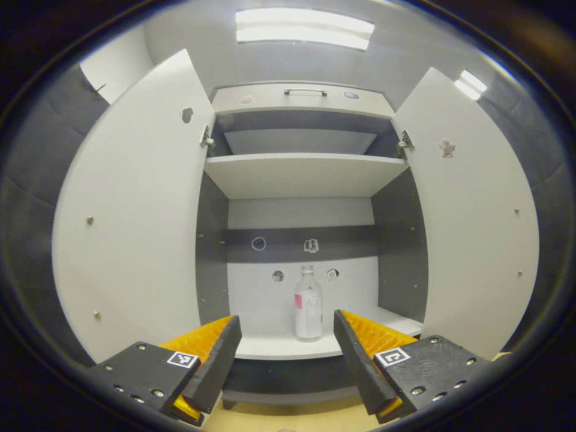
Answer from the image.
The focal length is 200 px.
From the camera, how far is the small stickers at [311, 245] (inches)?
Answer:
Depth: 25.3 inches.
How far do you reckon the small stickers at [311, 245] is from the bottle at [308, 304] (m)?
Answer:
~0.279 meters
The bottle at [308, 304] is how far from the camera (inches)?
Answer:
The depth is 15.3 inches.
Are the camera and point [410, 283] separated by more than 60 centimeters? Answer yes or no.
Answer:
No
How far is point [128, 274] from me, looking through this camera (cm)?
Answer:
Its depth is about 16.1 centimeters.
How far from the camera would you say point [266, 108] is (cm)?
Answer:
Roughly 44.3 centimeters.
